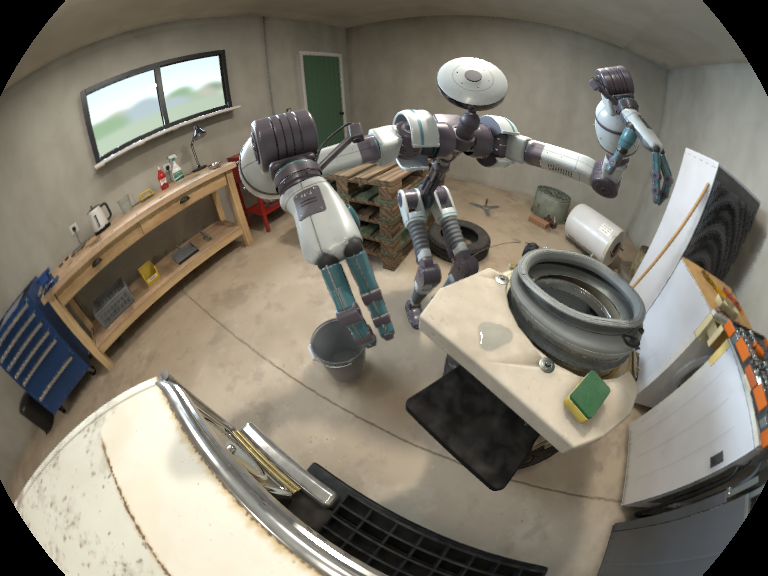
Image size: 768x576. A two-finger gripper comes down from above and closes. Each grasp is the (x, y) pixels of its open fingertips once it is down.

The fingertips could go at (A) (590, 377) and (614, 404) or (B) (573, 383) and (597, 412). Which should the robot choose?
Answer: B

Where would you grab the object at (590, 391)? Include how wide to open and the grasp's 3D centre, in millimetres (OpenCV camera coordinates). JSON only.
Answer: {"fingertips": [[572, 383], [597, 413]], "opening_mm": 85, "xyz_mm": [390, 214, 362]}

